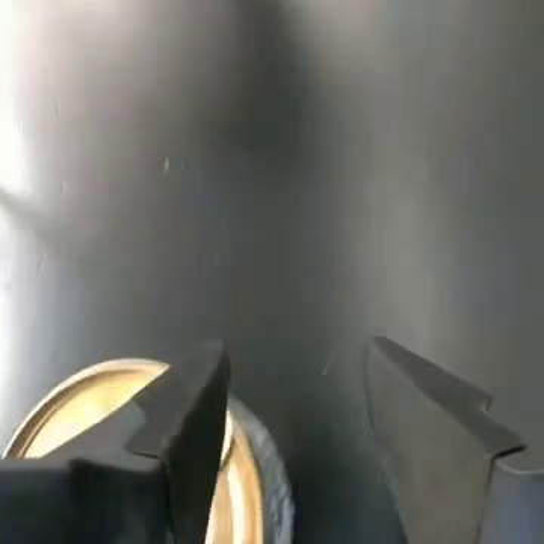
Question: Side of the gold-lidded can with respect to the end effector: left or right?
Answer: My answer: left.

Question: Estimate how much forward motion is left before the fingertips draw level with the gold-lidded can. In centimeters, please.
Answer: 3.7 cm ahead.

